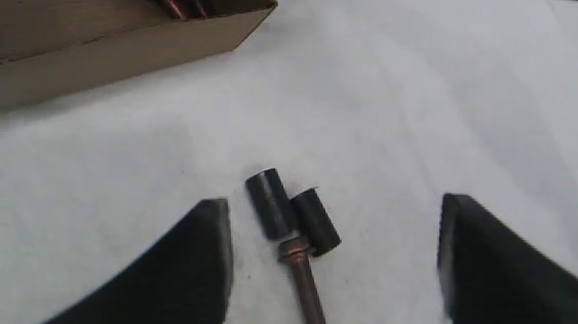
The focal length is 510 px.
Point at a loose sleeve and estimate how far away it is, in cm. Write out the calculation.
Pixel: (316, 219)
Edge pixels: (299, 193), (328, 251)
Span in pixels = √((328 - 299)² + (251 - 193)²) = 65 px
True span ≈ 3.5 cm
Depth = focal length · true span / span in pixels = 510 · 3.5 / 65 = 27.5 cm
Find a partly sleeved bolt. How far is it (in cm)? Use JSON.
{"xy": [306, 299], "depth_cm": 26.6}
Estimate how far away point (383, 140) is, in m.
0.368
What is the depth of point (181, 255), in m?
0.088
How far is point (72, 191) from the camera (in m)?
0.226
